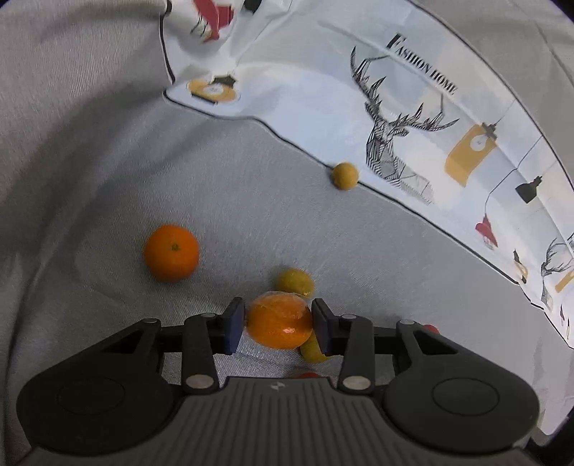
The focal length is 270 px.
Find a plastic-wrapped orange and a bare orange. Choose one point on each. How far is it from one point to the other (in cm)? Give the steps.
Plastic-wrapped orange: at (277, 331), depth ≈ 13.3 cm
Bare orange: at (172, 252), depth ≈ 16.0 cm
Offset across the image ≈ 7.8 cm
Depth offset = 16.0 − 13.3 = 2.7 cm
Distance = √(offset across the image² + depth offset²) = √(7.8² + 2.7²) = 8.3 cm
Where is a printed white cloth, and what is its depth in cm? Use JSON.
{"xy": [395, 107], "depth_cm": 33.3}
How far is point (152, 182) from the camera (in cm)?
20.0
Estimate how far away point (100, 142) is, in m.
0.169
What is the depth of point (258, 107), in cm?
26.3
